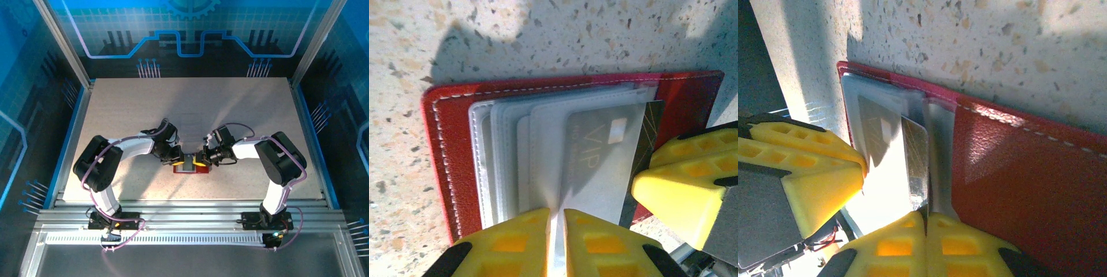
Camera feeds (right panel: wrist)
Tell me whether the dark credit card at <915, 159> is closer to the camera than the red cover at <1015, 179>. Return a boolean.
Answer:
false
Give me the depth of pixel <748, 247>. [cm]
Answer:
roughly 10.3 cm
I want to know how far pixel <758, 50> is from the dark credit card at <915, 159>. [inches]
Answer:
roughly 25.0 in
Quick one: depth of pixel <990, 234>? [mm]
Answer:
roughly 70 mm
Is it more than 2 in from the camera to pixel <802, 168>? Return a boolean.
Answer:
true
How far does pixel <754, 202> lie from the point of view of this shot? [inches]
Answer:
roughly 3.7 in
